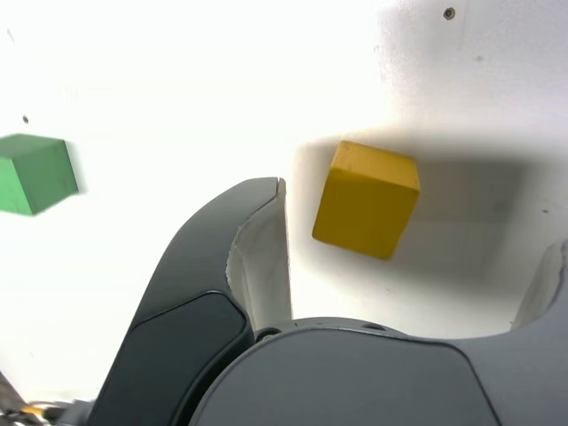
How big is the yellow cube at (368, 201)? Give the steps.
Physical size: about 5.4 cm
Endpoints: (354, 250), (383, 150)
Size in pixels = sqrt((383 - 354)^2 + (250 - 150)^2) = 104 px
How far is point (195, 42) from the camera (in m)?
0.181
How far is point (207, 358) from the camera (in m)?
0.062
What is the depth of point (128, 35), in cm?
18.9
